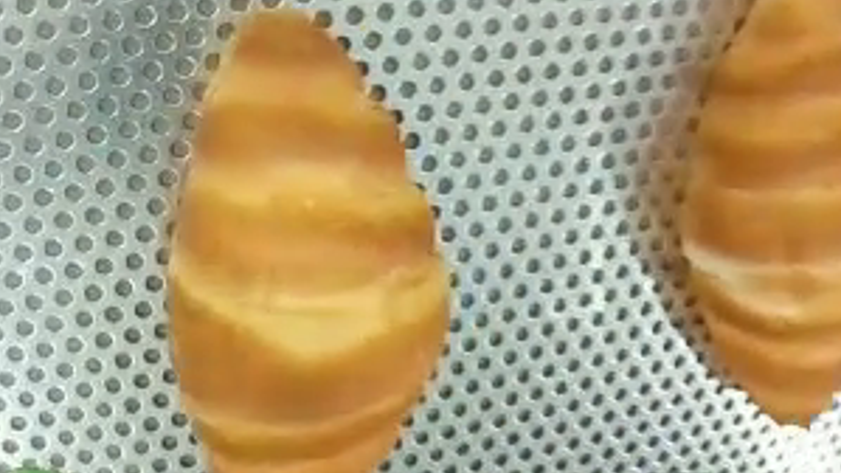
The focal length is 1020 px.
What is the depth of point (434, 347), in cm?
24.5
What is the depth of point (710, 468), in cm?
32.8
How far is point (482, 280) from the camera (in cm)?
28.7
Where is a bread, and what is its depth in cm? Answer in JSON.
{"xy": [307, 274], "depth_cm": 22.3}
